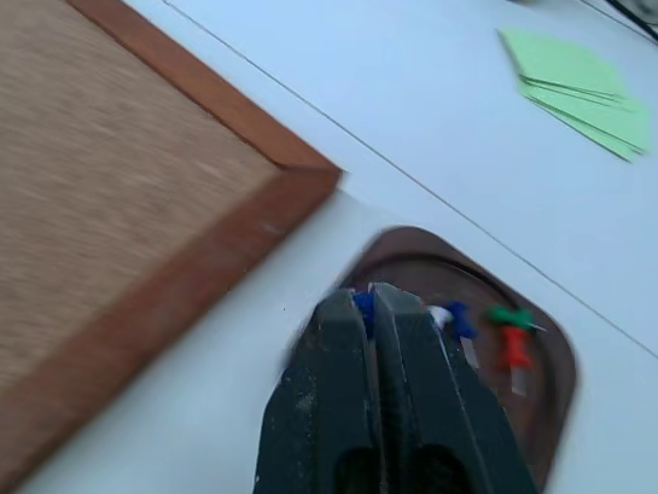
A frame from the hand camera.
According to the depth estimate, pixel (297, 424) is 6.1 cm from the camera.
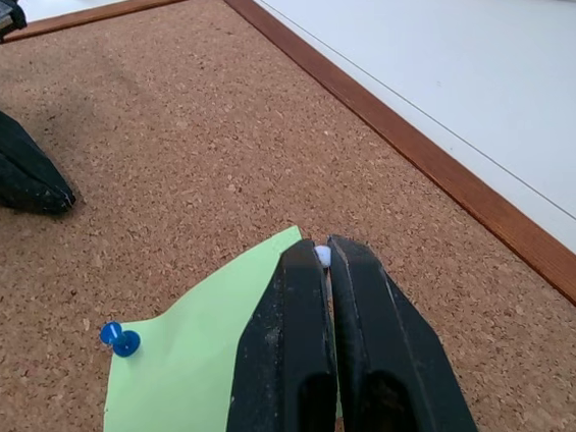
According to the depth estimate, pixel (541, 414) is 12.2 cm from the camera.
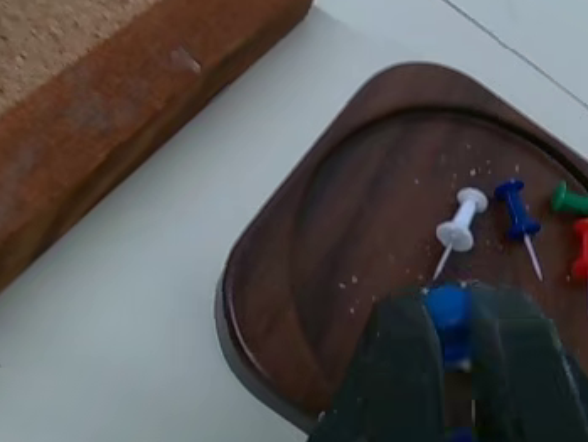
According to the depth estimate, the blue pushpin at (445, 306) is 9.2 cm from the camera.
